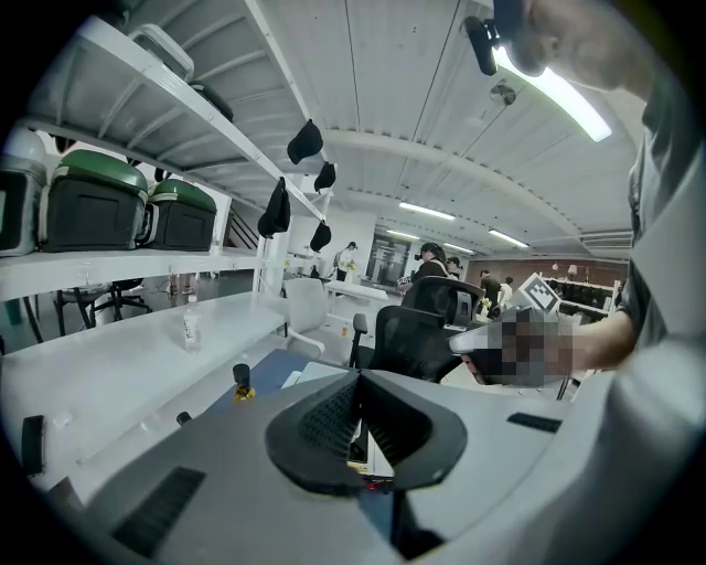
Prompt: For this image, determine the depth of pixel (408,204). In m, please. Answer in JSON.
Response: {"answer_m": 3.08}

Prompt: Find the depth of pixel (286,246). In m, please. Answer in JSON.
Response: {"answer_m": 1.79}

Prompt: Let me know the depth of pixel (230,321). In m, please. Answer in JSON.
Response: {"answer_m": 0.81}

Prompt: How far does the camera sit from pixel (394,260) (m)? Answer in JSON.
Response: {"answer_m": 4.34}

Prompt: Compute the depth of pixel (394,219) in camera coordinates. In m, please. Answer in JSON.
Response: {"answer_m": 4.28}

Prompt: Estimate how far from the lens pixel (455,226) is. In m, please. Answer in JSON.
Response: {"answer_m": 3.99}

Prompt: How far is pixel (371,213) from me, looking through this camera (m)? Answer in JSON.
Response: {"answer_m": 4.32}

